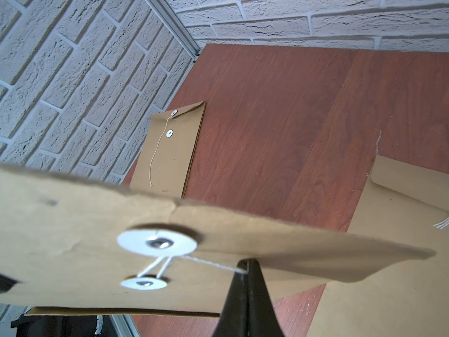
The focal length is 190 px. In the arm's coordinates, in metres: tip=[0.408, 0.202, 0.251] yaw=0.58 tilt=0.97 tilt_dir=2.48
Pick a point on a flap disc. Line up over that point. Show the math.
Flap disc: at (157, 242)
Spot straight below the gripper: (269, 270)
Error right in the image: about -0.017 m
Error up in the image: about 0.010 m
Image right, in the arm's axes = (cos(yaw), sin(yaw)) = (cos(0.58), sin(0.58)) = (0.836, 0.548)
Image up, in the arm's axes = (-sin(yaw), cos(yaw)) = (-0.548, 0.836)
Move = error right * image right + error up * image up = -0.017 * (0.836, 0.548) + 0.010 * (-0.548, 0.836) = (-0.020, -0.001) m
Goal = tip + move = (0.408, 0.202) + (-0.020, -0.001) = (0.388, 0.201) m
Length of the move = sqrt((-0.020)^2 + (-0.001)^2) = 0.02002 m
Already lined up (within 0.02 m)? 0.02002 >= 0.02, so no
